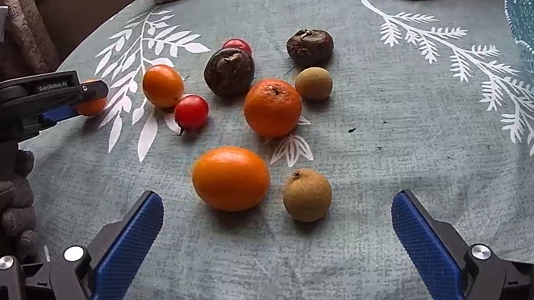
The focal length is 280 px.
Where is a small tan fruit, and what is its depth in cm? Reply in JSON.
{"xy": [307, 195], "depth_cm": 13.7}
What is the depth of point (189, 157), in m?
0.198
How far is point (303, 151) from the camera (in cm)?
18.2
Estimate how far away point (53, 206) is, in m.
0.182
